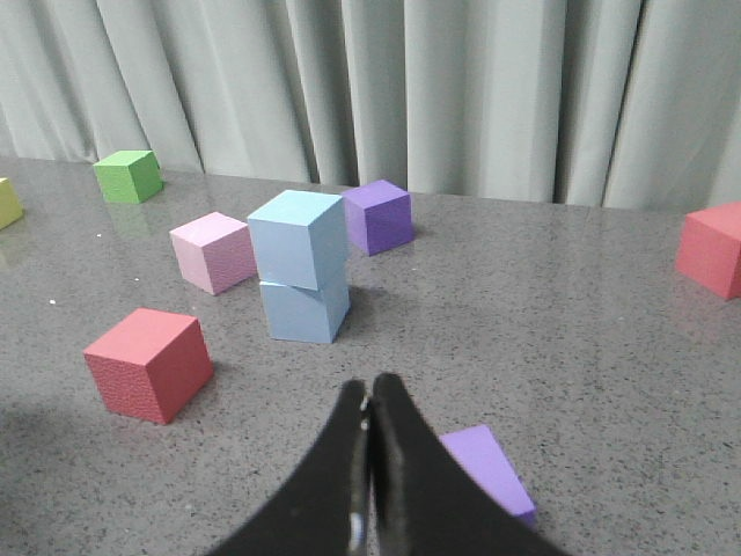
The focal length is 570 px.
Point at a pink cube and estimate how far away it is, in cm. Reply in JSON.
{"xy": [212, 246], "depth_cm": 58.1}
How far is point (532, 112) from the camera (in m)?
0.677
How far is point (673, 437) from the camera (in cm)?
38.7
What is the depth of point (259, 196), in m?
0.828
